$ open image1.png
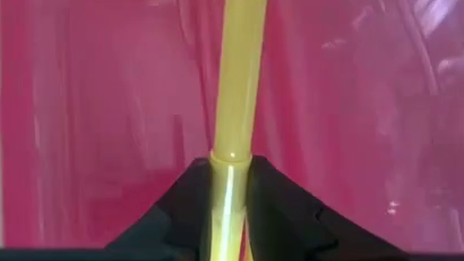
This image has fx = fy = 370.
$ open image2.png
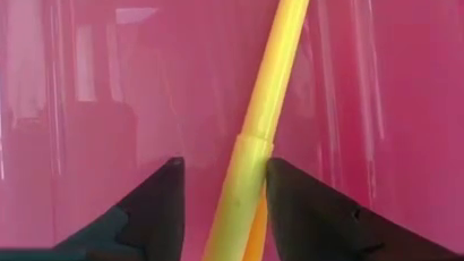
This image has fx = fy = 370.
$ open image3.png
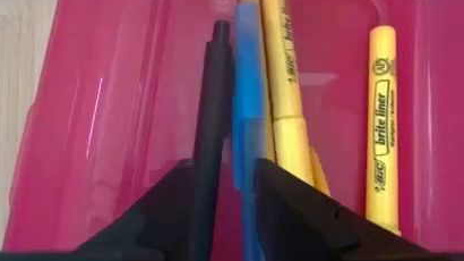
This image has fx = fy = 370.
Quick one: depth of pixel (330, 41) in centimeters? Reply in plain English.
In this image, the depth of pixel (330, 41) is roughly 15.8 cm.
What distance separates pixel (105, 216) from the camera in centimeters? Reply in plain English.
Looking through the camera, pixel (105, 216) is about 13.3 cm away.
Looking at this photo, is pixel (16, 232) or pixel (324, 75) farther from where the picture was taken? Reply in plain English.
Of the two, pixel (16, 232) and pixel (324, 75), the farther is pixel (324, 75).
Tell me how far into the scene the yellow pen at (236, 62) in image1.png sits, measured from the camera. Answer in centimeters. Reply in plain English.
The distance from the camera to the yellow pen at (236, 62) in image1.png is 9.9 cm.
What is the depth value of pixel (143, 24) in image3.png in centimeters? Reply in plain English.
The distance from the camera to pixel (143, 24) in image3.png is 15.2 cm.
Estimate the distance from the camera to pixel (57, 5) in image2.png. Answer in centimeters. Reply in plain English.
The camera depth at pixel (57, 5) in image2.png is 13.5 cm.
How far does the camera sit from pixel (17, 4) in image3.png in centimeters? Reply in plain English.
The depth of pixel (17, 4) in image3.png is 15.2 cm.
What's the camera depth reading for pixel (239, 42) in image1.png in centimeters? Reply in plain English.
The estimated depth of pixel (239, 42) in image1.png from the camera is 9.7 cm.
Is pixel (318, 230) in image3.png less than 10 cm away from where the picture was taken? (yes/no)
Yes.
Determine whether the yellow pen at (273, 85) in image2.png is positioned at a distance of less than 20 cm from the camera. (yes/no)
Yes.
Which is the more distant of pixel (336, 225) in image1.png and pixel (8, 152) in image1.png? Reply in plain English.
Of pixel (336, 225) in image1.png and pixel (8, 152) in image1.png, the more distant from the viewpoint is pixel (8, 152) in image1.png.
